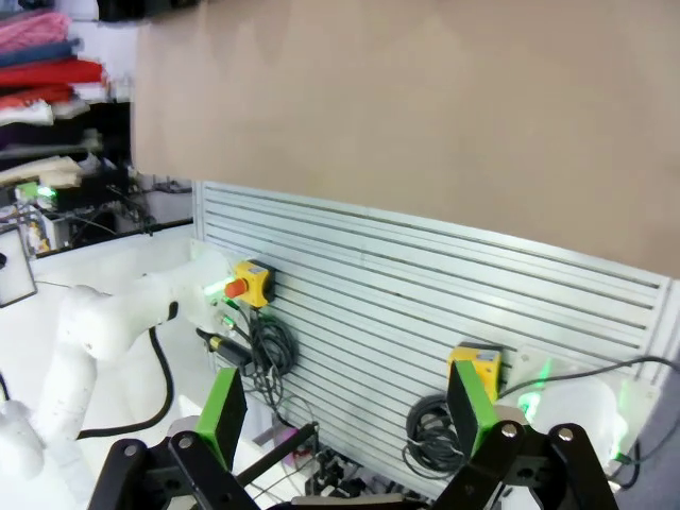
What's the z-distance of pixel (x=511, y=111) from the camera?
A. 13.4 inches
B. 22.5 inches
A. 13.4 inches

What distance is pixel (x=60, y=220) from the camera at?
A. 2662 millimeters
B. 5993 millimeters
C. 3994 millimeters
A. 2662 millimeters

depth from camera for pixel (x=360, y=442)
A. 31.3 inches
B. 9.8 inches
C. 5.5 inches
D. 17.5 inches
A. 31.3 inches

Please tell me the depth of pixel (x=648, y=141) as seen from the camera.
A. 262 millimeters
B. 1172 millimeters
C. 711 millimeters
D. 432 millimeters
A. 262 millimeters

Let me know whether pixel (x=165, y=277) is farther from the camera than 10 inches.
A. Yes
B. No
A. Yes

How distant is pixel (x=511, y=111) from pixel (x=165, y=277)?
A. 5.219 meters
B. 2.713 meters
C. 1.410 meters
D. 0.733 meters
D. 0.733 meters

